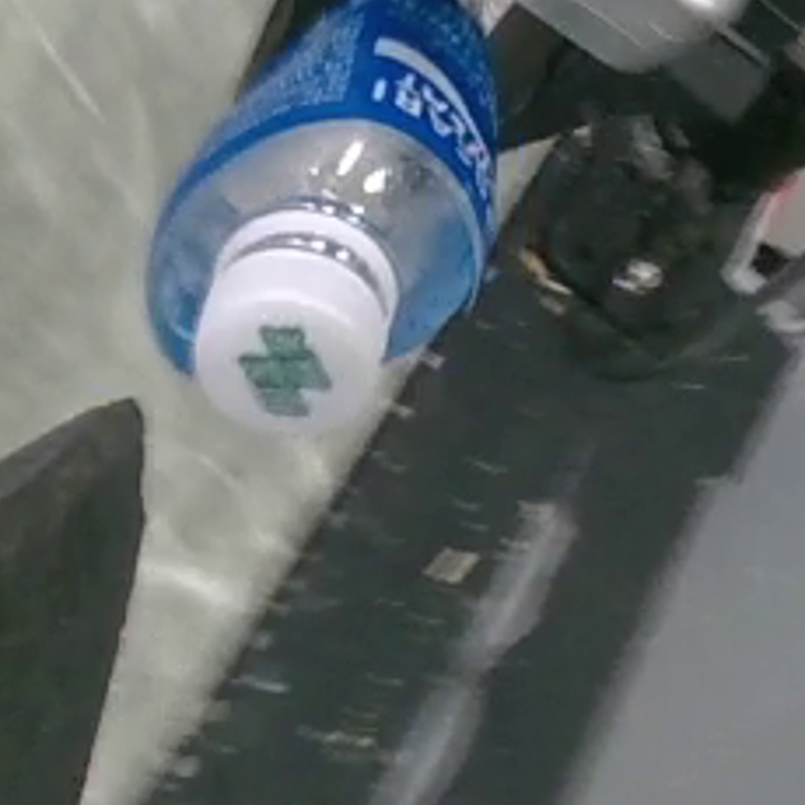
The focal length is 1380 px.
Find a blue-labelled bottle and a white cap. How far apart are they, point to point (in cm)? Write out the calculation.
Blue-labelled bottle: at (323, 229), depth ~ 22.5 cm
White cap: at (292, 327), depth ~ 21.2 cm
Difference across the image ~ 1.6 cm
Depth difference = 22.5 - 21.2 = 1.3 cm
Distance = sqrt(difference across the image**2 + depth difference**2) = sqrt(1.6**2 + 1.3**2) = 2.1 cm
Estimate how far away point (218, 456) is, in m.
0.392
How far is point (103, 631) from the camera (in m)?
0.135
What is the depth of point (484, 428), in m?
0.443
